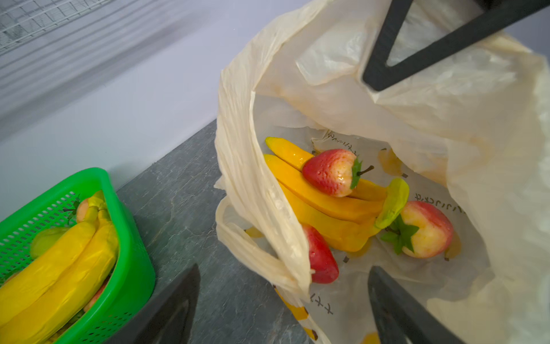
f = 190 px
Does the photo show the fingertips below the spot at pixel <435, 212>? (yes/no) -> Yes.
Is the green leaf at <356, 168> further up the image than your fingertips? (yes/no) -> Yes.
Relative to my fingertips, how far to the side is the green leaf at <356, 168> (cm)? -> right: 9.4
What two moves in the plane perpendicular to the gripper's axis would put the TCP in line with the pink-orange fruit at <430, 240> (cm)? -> right: 16.0 and down: 6.4
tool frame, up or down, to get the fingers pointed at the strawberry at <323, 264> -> down
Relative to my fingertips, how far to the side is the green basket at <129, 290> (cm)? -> left: 17.7
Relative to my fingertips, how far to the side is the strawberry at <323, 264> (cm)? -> right: 5.2
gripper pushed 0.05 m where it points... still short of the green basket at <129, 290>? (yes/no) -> Yes.
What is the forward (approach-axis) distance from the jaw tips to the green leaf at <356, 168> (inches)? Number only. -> 5.5
